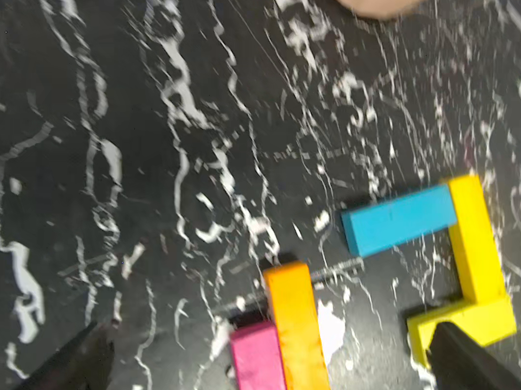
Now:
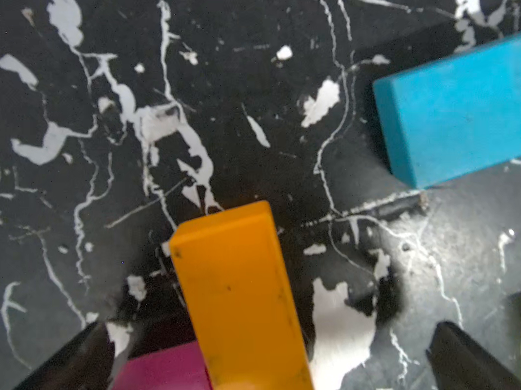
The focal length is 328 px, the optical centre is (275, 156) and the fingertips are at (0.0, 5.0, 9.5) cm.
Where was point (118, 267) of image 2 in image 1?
[233, 292]
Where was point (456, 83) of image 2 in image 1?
[371, 216]
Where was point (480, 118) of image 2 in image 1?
[380, 230]
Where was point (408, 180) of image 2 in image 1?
[356, 254]
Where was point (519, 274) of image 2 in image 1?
[402, 301]
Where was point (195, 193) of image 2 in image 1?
[270, 257]
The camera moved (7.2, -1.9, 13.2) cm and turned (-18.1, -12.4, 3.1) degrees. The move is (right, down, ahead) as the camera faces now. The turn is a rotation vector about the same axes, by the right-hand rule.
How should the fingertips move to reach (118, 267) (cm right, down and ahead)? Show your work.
In image 1: (233, 292)
Lens distortion: small
Without the rotation = (233, 292) rotated by (18.1, 12.4, -3.1) degrees = (309, 181)
Disparity in x = 309 − 118 = 191 px
Pixels from centre = 309 − 275 = 34 px
Depth = (focal length × move right − pixels from centre × move ahead) ÷ disparity = (328 × 7.2 − 34 × 13.2) ÷ 191 = (2361.6 − 448.8) ÷ 191 = 1912.8 ÷ 191 = 10.0 cm
Right of the camera ≈ -4.8 cm
Down from the camera ≈ 3.2 cm
From the fingertips = (right, down, depth) − fingertips = (-4.8, 3.2, 10.0) − (0.0, 5.0, 9.5) = (-4.8, -1.8, 0.5) cm
Between the fingers? maybe
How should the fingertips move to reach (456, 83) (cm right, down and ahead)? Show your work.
In image 1: (371, 216)
Lens distortion: small, but non-square pixels can throw off triangulation
Depth ≈ 8.3 cm
Right of the camera = (x − centre x) × depth ÷ focal length = (456 − 275) × 8.3 ÷ 328 = 4.6 cm
Down from the camera = (y − centre y) × depth ÷ focal length = (83 − 156) × 8.3 ÷ 328 = -1.8 cm
From the fingertips = (right, down, depth) − fingertips = (4.6, -1.8, 8.3) − (0.0, 5.0, 9.5) = (4.6, -6.8, -1.2) cm
Between the fingers? no
